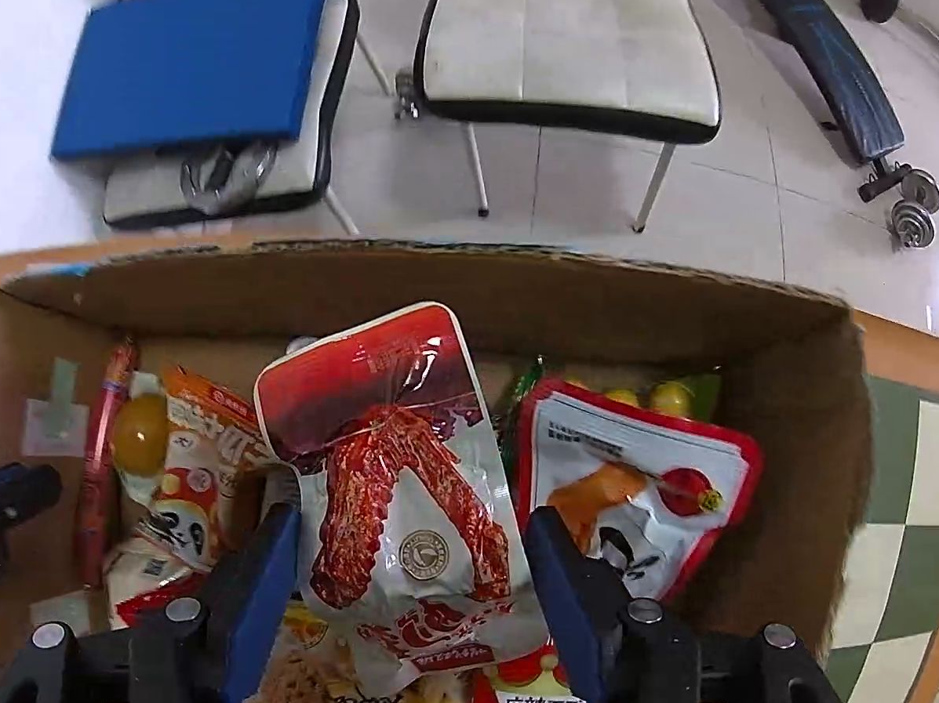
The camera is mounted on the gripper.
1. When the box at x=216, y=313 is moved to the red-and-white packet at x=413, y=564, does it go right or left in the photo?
right
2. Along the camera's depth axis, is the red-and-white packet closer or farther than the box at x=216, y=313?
closer
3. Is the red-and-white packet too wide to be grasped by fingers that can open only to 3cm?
yep
